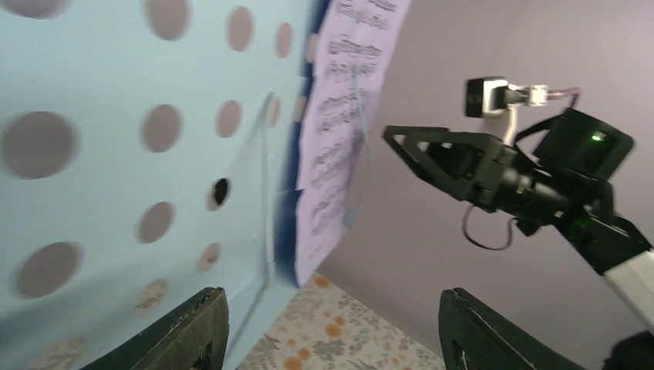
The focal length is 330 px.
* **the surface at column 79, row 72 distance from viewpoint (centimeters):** 9
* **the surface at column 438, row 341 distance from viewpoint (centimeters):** 87
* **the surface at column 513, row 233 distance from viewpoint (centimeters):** 76
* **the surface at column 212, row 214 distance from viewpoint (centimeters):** 18
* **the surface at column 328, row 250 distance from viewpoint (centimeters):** 35
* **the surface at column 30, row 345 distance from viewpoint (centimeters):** 11
